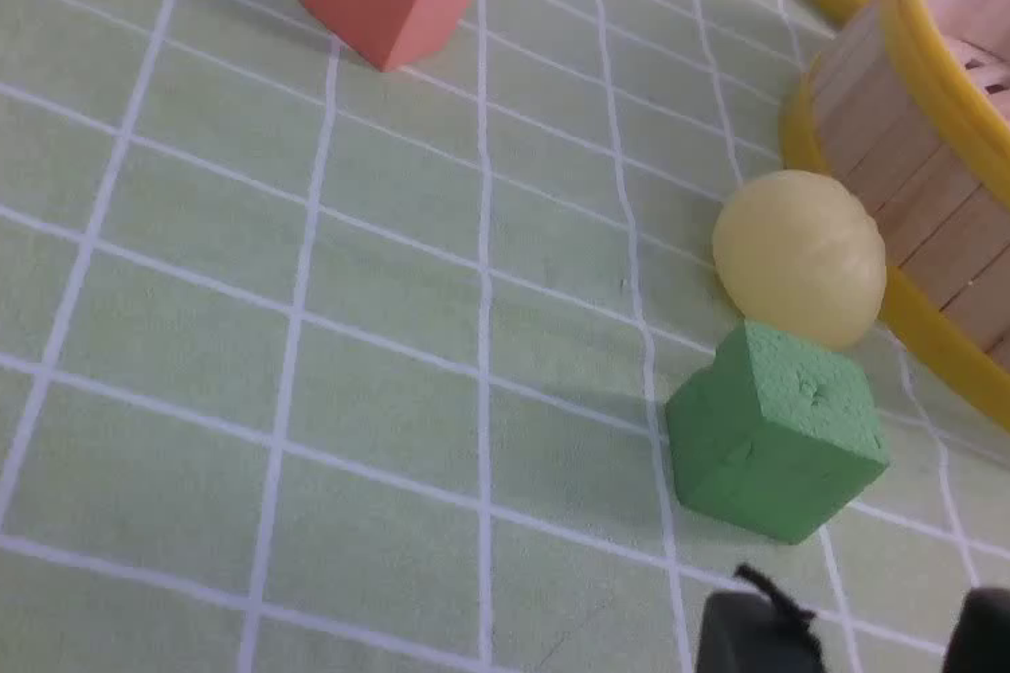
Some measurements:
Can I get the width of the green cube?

0.051 m

